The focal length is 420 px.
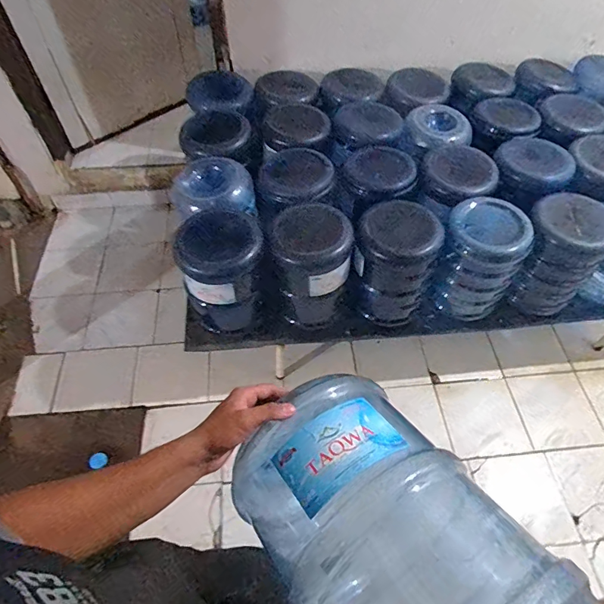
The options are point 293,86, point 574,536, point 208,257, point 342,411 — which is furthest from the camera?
point 293,86

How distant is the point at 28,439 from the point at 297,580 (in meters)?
1.383

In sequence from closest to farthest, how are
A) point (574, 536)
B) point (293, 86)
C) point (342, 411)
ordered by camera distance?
point (342, 411) < point (574, 536) < point (293, 86)

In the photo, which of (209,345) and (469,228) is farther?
(209,345)

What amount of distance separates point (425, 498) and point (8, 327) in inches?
72.11

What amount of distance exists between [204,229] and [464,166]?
0.890m

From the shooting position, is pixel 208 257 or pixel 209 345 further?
pixel 209 345

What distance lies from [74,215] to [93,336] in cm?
74.5

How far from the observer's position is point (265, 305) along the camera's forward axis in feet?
4.438

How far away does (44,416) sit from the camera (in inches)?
62.39

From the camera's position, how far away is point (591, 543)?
136.8 cm

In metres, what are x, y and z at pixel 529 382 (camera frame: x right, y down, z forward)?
(0.950, 0.337, 1.764)

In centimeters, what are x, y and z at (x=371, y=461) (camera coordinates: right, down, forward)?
(7.6, 17.6, 46.5)

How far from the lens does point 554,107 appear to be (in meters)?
1.649

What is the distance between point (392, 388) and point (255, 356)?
557mm

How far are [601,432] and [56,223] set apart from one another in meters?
2.565

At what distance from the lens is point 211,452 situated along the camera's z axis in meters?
0.495

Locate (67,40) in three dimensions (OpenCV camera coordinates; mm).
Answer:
(-988, -1104, 1783)

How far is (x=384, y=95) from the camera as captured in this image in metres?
1.665

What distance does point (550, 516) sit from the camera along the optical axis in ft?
4.665

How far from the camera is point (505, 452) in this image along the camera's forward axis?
1537 millimetres

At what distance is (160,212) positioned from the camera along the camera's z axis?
216.3cm

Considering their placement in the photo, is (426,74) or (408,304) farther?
(426,74)
